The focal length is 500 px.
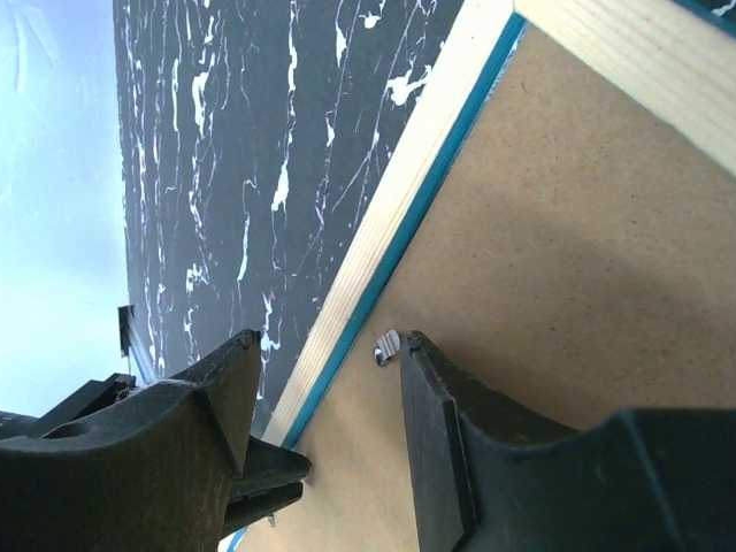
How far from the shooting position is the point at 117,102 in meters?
0.53

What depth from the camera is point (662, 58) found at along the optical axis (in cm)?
8.7

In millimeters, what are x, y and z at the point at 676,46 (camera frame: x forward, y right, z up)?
(86, 52, 39)

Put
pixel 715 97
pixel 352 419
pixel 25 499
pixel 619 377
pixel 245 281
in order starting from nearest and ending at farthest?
1. pixel 25 499
2. pixel 715 97
3. pixel 619 377
4. pixel 352 419
5. pixel 245 281

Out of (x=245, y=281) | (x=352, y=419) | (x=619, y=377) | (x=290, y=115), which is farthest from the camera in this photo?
(x=245, y=281)

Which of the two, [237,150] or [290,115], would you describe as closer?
[290,115]

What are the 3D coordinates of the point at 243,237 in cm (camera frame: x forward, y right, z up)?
(29.8, -7.5, 2.3)

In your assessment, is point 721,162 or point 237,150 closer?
point 721,162

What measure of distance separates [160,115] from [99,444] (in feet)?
1.31

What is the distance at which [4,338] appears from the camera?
0.61 m

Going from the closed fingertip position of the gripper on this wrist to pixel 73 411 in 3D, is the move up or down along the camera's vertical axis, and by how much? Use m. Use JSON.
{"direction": "down", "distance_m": 0.032}

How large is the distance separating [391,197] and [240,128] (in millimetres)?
160

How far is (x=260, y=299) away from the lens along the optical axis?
0.29 meters

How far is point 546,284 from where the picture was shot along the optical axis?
11.6cm

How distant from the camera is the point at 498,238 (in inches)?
4.96

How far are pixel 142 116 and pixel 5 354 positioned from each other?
0.40 m

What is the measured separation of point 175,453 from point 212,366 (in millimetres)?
35

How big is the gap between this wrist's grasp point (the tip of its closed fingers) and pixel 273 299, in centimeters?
13.4

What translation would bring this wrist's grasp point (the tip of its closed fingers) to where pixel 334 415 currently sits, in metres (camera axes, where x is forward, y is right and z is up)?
(0.067, -0.002, -0.041)

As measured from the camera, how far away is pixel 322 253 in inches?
8.86

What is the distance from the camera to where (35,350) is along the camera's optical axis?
0.64m

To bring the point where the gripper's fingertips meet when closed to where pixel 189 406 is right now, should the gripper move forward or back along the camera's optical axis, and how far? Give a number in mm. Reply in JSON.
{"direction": "back", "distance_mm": 63}

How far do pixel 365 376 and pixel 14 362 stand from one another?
64.6 centimetres

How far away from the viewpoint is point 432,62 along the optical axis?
15.4 centimetres

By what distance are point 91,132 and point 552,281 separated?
0.57m

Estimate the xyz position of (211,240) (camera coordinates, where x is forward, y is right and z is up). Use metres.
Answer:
(0.346, -0.110, 0.025)

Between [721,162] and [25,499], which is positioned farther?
[721,162]
